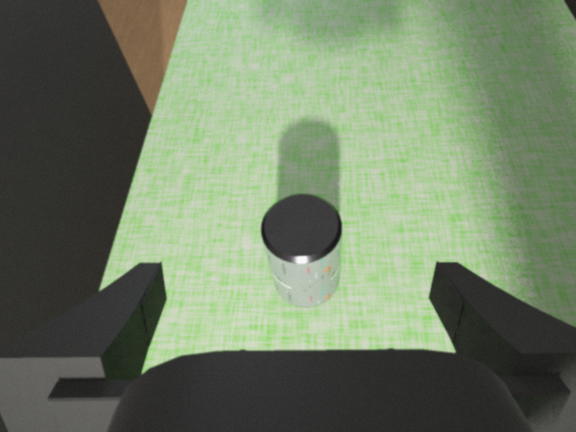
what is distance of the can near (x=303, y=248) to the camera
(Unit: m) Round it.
0.36m

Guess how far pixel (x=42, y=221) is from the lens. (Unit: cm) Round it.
78cm

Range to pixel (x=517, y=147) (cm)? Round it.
54cm

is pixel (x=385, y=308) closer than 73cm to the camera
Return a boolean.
true

